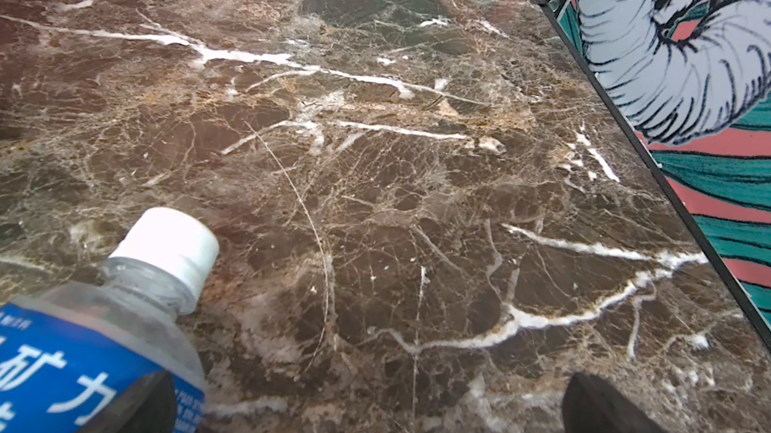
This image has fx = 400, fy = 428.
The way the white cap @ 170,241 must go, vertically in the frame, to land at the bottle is down.
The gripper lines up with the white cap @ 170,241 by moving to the left.
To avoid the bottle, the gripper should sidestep right.
